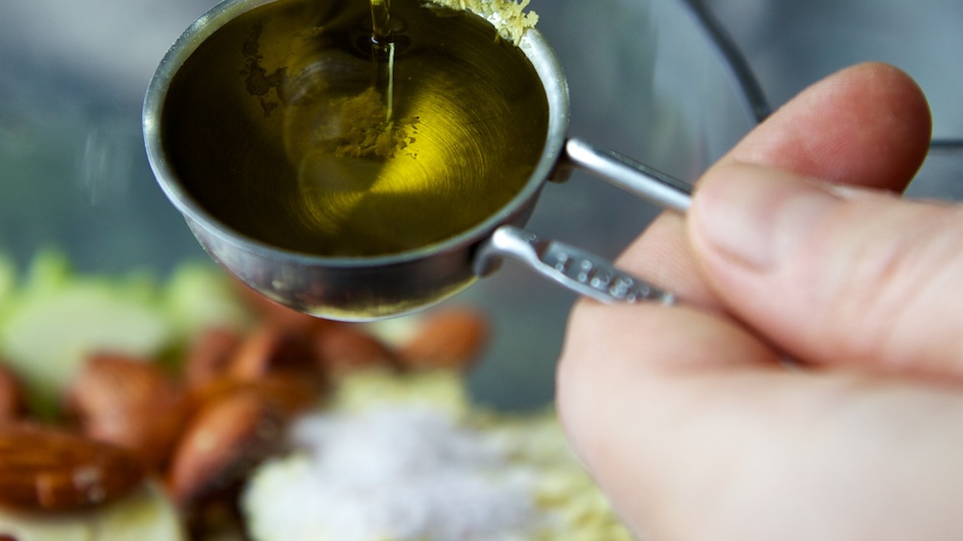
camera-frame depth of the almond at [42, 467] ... 28.7cm.
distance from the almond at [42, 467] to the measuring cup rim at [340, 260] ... 8.2cm.
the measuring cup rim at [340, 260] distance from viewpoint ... 22.3cm.
